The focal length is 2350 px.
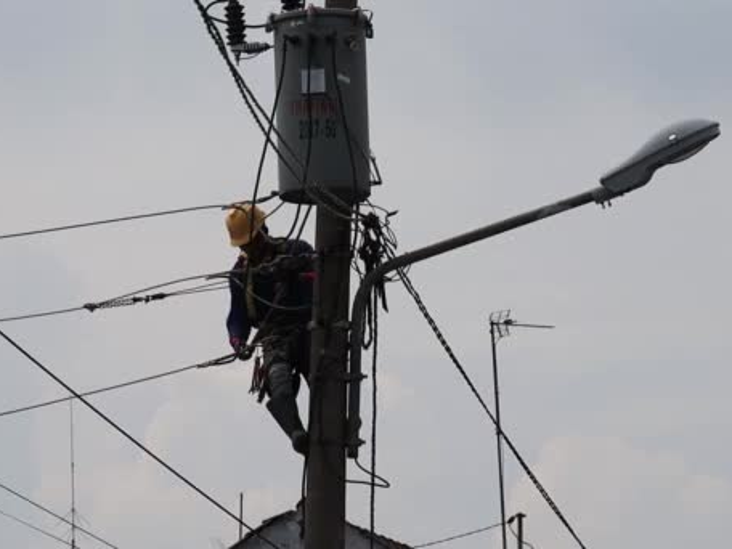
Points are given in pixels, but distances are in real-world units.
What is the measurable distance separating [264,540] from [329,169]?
323 cm

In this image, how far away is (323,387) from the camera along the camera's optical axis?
17.1 m

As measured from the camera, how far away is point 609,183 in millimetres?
15515

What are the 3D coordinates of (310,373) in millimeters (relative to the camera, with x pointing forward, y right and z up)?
(17199, -405, -723)

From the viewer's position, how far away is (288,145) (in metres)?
17.1

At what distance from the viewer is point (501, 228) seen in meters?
15.9

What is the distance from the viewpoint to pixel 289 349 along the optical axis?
17633 millimetres

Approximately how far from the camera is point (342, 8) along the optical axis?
1722 centimetres

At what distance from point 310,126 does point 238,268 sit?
5.09 ft

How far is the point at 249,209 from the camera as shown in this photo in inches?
696

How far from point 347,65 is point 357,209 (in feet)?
3.47

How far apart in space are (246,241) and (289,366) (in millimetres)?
1009

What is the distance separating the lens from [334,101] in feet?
55.9

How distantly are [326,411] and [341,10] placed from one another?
293cm

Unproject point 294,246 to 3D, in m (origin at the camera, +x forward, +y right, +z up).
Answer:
(17.76, -0.54, 0.21)

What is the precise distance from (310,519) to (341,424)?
73cm

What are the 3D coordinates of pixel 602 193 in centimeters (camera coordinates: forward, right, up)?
(1559, 157, 54)

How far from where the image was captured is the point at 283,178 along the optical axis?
1718 centimetres
